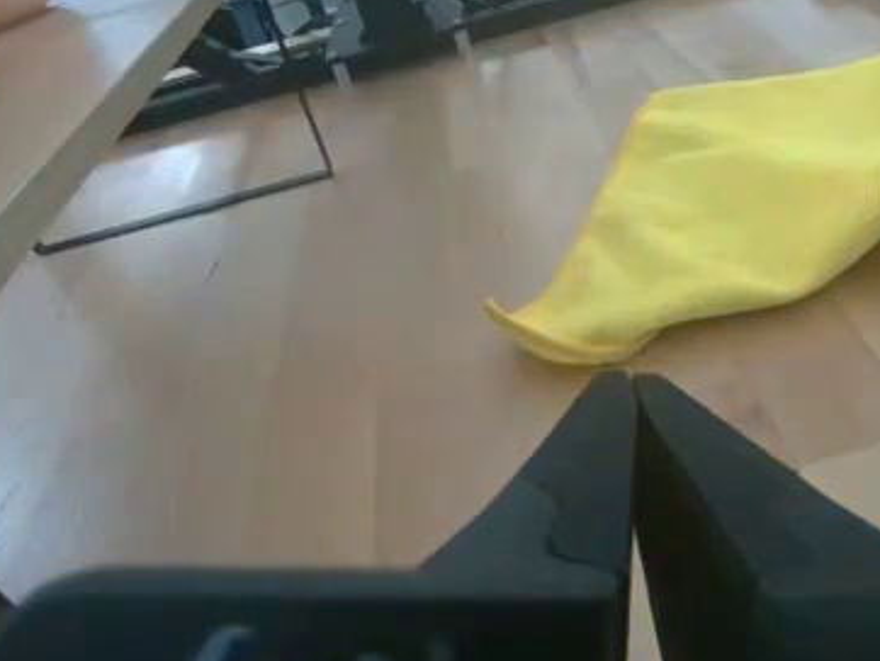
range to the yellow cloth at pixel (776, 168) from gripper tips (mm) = 280
